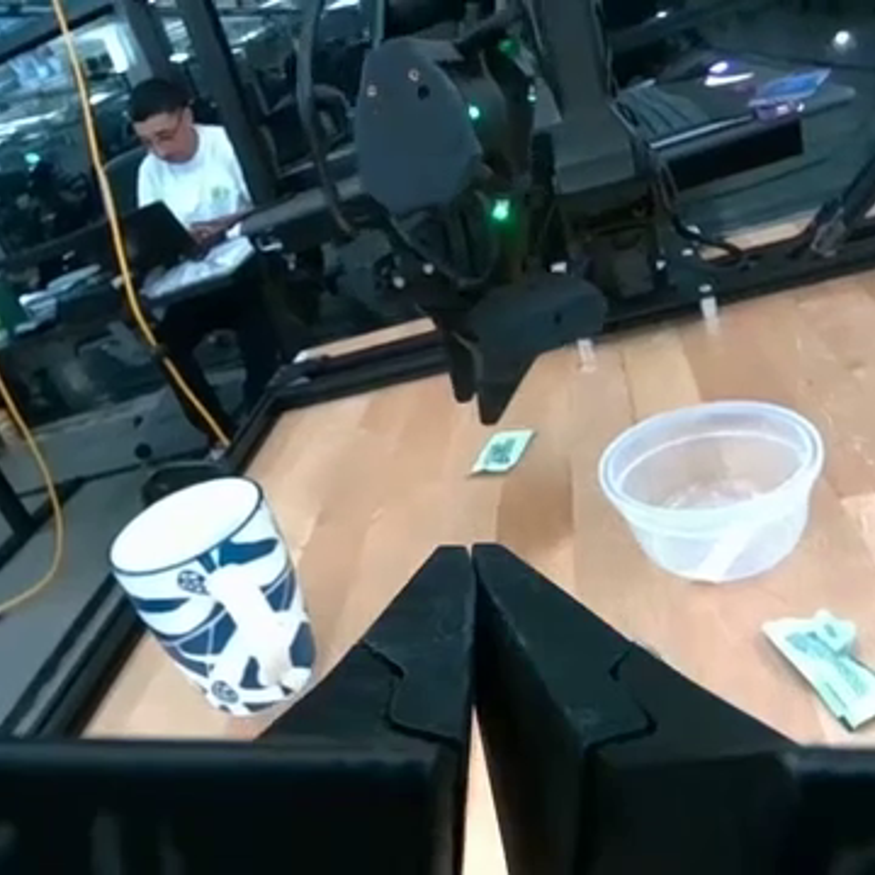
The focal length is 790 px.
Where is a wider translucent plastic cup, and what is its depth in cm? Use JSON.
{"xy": [706, 472], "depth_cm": 43.8}
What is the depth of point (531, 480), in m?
0.526
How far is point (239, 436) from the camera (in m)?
0.733
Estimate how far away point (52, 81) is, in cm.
329.8
